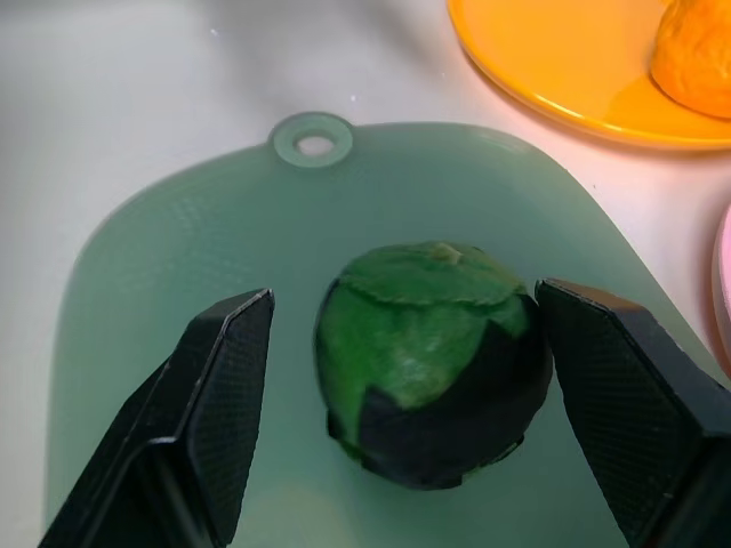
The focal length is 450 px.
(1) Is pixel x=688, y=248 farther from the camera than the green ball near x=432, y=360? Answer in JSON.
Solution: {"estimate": true}
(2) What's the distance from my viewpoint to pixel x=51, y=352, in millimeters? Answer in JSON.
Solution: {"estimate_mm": 155}
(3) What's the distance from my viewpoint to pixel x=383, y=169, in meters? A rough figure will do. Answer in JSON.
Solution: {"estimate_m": 0.20}
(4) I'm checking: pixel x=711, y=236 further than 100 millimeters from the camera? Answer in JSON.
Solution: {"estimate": true}
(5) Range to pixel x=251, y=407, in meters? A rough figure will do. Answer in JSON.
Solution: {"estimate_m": 0.08}
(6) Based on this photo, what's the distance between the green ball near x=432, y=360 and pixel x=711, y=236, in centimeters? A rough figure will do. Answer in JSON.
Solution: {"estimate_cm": 17}
